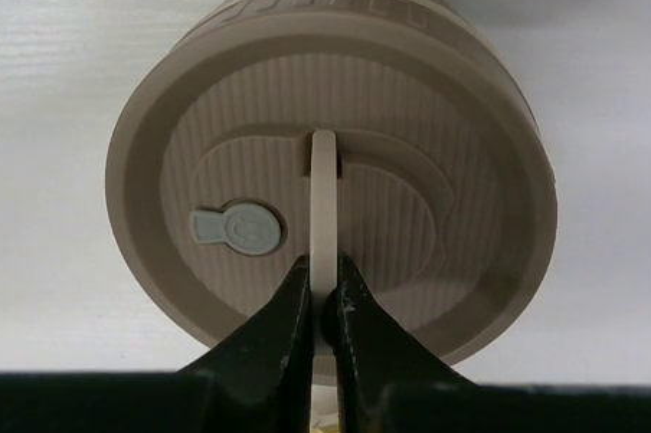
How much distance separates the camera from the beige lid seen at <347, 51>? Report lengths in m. 0.116
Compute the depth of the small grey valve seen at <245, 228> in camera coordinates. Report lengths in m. 0.142
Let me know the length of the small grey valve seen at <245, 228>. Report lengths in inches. 0.9
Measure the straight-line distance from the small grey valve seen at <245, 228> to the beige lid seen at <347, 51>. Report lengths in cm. 5.2
